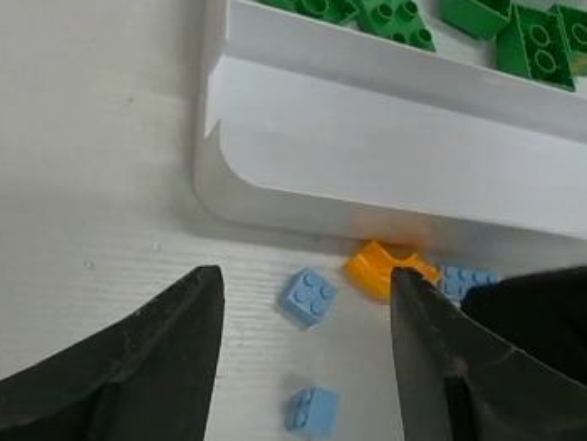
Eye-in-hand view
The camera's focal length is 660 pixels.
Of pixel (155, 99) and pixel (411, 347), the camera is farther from pixel (155, 99).
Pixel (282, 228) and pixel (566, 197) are 0.161 metres apart.
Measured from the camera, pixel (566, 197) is 0.332 metres away.
